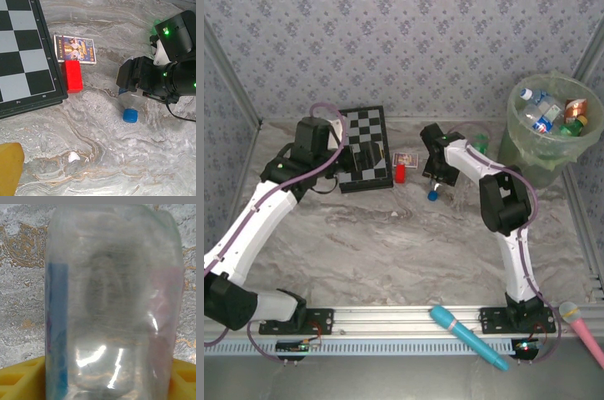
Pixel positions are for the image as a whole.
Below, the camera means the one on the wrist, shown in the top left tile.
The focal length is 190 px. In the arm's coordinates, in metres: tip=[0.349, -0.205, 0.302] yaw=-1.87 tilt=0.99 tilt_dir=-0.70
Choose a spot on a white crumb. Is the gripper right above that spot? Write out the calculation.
White crumb: pixel (73, 157)
Going straight down, the gripper lands at: (32, 163)
Offset right in the picture ≈ 0.069 m
Offset up in the picture ≈ 0.012 m
Picture right, in the arm's axes = (cos(yaw), sin(yaw)) = (cos(-1.87), sin(-1.87)) = (-0.295, -0.956)
Picture up, in the arm's axes = (-sin(yaw), cos(yaw)) = (0.956, -0.295)
Move = offset right × picture right + offset up × picture up = 0.069 × (-0.295, -0.956) + 0.012 × (0.956, -0.295) = (-0.009, -0.070) m
Target = tip + move = (0.349, -0.205) + (-0.009, -0.070) = (0.340, -0.275) m
Length of the move = √((-0.009)² + (-0.070)²) = 0.071 m
Lined up (within 0.02 m)? 0.071 ≥ 0.02, so no
